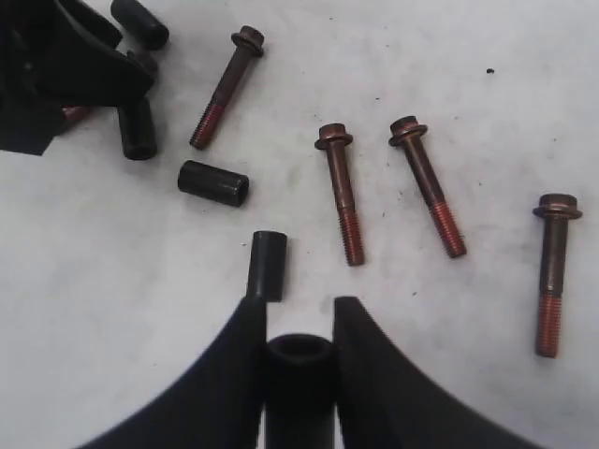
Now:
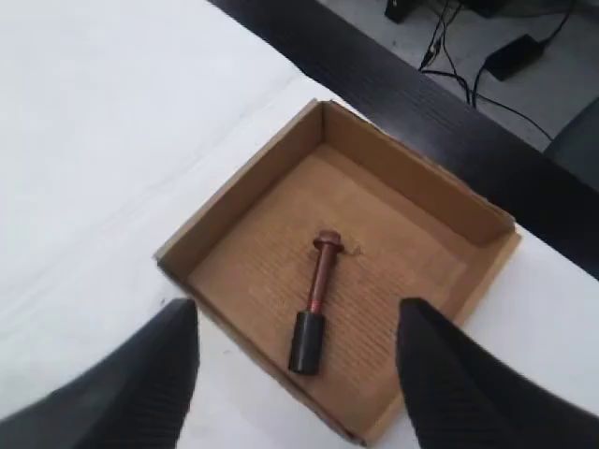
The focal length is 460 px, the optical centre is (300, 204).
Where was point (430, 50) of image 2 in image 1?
out of view
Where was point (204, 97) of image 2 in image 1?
out of view
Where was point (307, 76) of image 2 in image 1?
out of view
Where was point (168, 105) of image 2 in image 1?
out of view
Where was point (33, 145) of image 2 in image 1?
out of view
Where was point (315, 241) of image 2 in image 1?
out of view
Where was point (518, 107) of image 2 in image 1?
out of view
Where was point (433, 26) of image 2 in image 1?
out of view
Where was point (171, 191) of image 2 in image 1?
out of view
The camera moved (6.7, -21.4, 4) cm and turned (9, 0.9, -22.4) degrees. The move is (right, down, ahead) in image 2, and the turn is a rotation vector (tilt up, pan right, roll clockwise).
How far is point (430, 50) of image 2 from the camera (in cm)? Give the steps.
In image 1: out of view, so can't triangulate
Estimated depth ≈ 133.3 cm
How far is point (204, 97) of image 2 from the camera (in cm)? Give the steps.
In image 1: out of view, so can't triangulate
Estimated depth ≈ 35.5 cm
